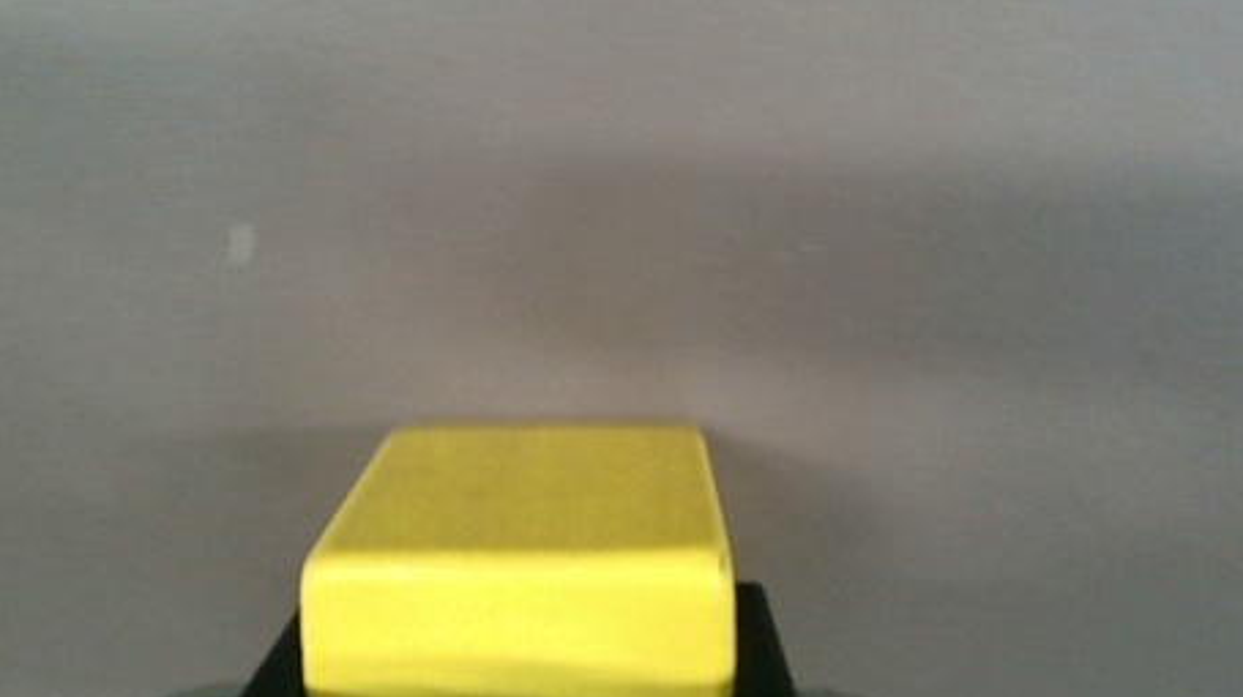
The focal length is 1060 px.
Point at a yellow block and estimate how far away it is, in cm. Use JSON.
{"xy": [520, 619], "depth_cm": 11.9}
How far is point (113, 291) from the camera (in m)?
0.162
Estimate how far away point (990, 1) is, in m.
0.150
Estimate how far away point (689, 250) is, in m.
0.158
